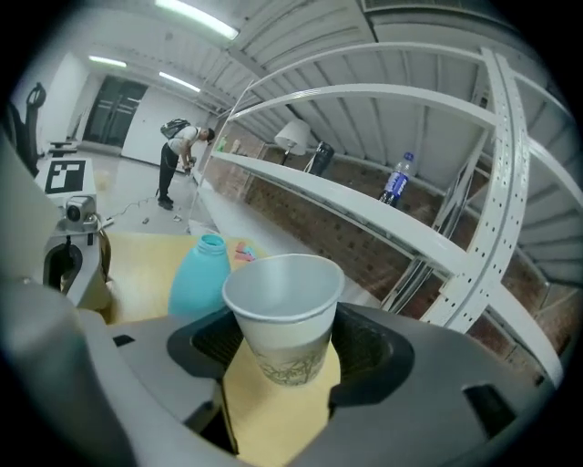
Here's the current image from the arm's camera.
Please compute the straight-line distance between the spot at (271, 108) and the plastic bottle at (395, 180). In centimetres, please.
86 cm

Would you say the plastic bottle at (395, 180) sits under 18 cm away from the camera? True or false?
false

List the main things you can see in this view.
I can see a cup in a gripper, a turquoise bottle, a white shelf holding a lamp and a clear bottle with a blue label, and a person wearing a backpack.

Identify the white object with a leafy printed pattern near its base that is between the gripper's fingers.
It is a cup.

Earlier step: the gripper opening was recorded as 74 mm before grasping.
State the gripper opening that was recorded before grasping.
74 mm

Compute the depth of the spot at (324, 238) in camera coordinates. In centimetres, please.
105 cm

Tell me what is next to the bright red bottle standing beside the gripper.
The bottle beside the gripper is turquoise, not red; a cup is next to it.

